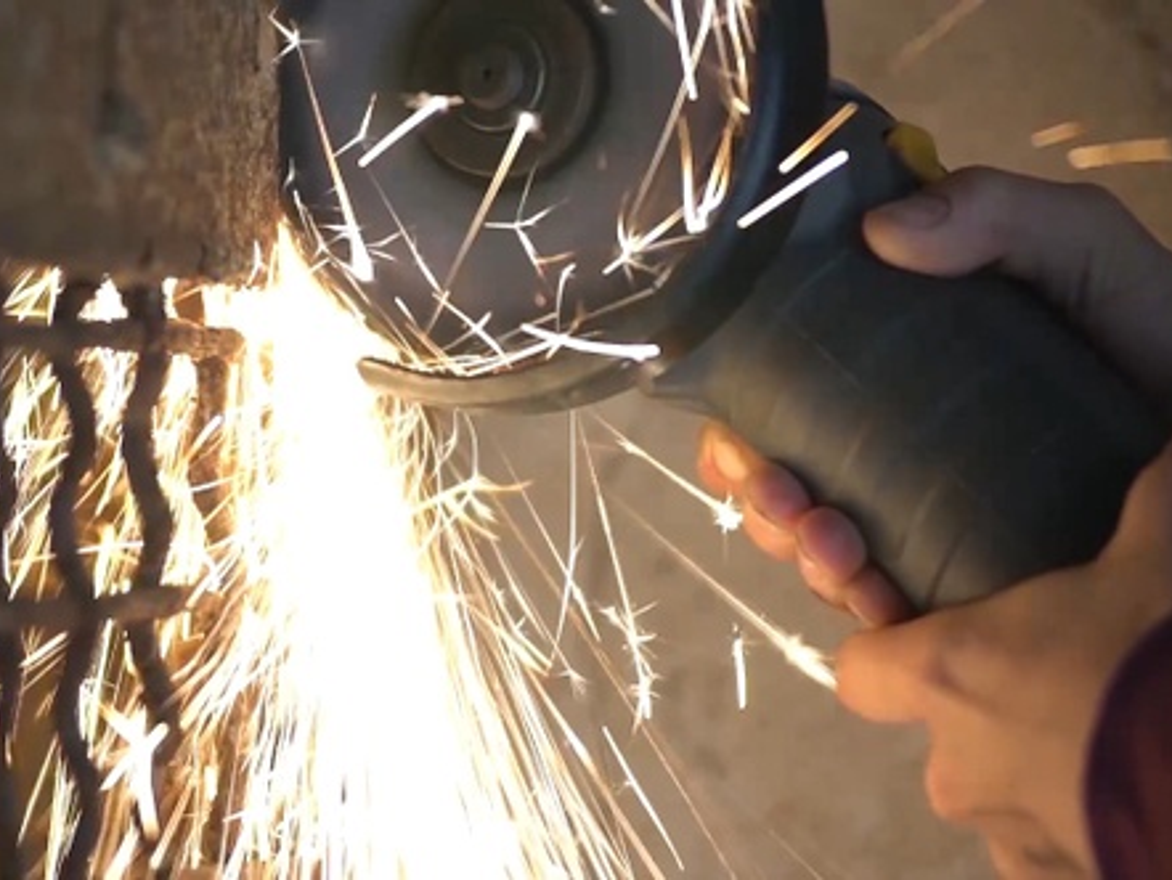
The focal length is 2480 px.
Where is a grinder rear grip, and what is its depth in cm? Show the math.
Location: (918, 396)
Opposite edges: (775, 263), (1099, 550)
Apparent size = √((1099 − 775)² + (550 − 263)²) = 433 px
True size ≈ 11.6 cm
Depth = focal length × true size ÷ apparent size = 2480 × 11.6 ÷ 433 = 66.4 cm
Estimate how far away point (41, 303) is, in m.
0.640
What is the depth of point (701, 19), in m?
0.642
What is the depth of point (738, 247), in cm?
63.5
